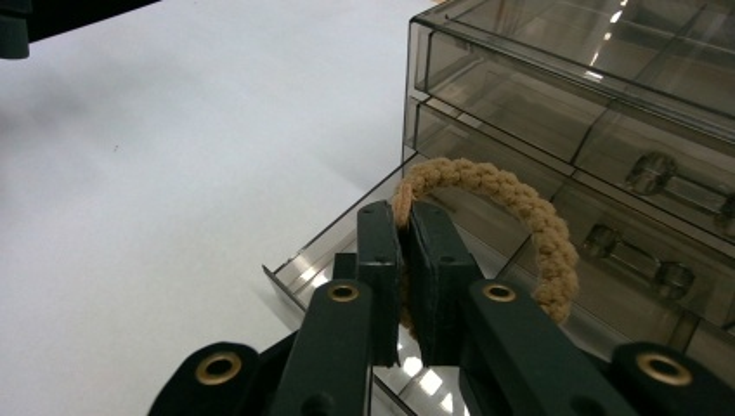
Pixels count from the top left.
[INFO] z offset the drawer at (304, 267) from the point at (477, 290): 0.131m.
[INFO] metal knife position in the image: Not in this picture.
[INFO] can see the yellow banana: Nope.
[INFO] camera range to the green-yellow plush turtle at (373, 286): Not in view.
